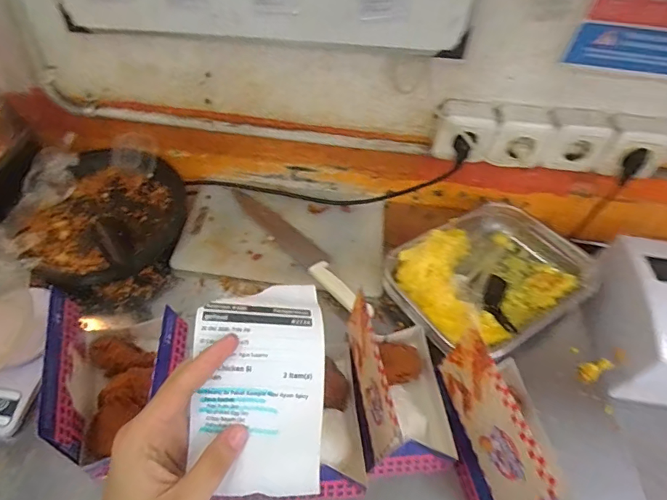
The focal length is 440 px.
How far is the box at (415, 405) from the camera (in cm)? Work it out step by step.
Endpoints: (361, 294), (390, 476)
Actual span ≈ 22.4 cm
Span in pixels = √((390 − 361)² + (476 − 294)²) = 184 px
Distance from the camera = focal length × actual span ÷ span in pixels = 440 × 22.4 ÷ 184 = 53.6 cm
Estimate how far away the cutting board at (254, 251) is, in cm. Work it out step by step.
Endpoints: (183, 230), (383, 251)
Actual span ≈ 35.9 cm
Span in pixels = √((383 − 183)² + (251 − 230)²) = 201 px
Distance from the camera = focal length × actual span ÷ span in pixels = 440 × 35.9 ÷ 201 = 78.6 cm
